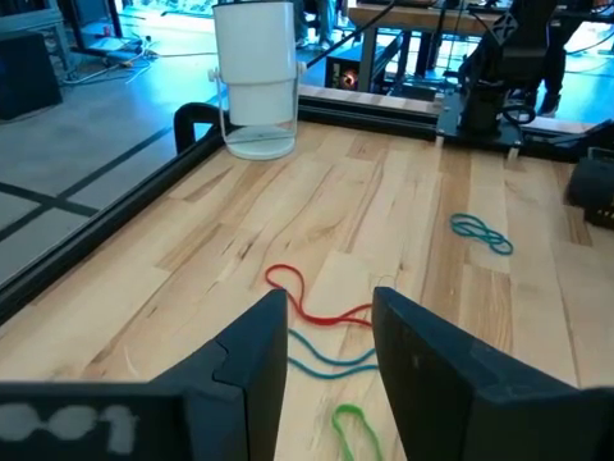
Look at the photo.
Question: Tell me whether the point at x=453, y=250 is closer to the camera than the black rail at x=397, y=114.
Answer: Yes

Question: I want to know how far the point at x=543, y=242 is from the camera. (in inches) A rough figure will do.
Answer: I'd say 18 in.

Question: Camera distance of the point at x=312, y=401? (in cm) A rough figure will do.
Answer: It's about 29 cm away.

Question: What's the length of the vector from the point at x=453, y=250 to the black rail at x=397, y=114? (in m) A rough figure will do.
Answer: They're about 0.36 m apart.

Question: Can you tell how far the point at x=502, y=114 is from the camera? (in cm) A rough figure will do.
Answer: About 64 cm from the camera.

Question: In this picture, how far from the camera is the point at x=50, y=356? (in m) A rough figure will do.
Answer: 0.31 m, roughly.

